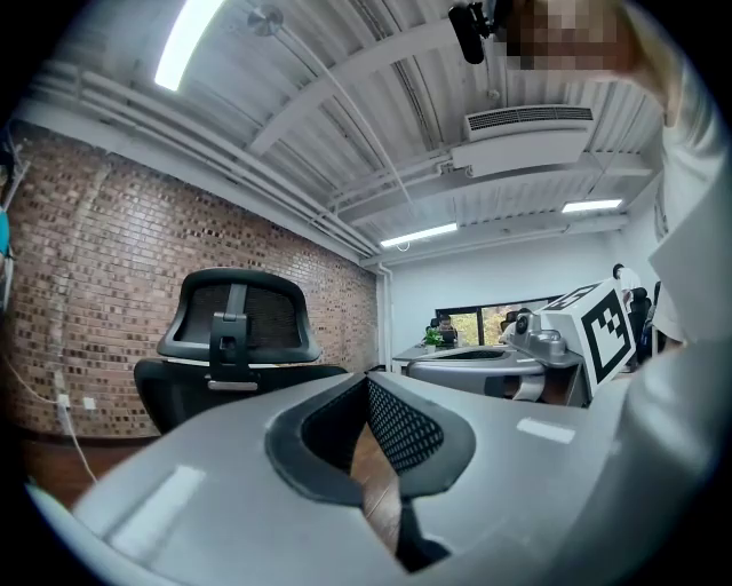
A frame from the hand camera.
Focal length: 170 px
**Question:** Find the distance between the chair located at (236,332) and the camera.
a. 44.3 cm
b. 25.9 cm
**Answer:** b. 25.9 cm

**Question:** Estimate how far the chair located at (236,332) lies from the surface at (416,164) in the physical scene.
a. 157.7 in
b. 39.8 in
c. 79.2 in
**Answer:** c. 79.2 in

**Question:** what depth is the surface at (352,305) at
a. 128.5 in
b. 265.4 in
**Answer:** a. 128.5 in

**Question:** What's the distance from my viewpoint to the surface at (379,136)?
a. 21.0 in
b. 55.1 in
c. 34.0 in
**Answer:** b. 55.1 in

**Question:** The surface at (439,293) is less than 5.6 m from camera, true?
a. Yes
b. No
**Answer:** a. Yes

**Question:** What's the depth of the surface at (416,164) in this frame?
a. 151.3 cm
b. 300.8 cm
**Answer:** a. 151.3 cm

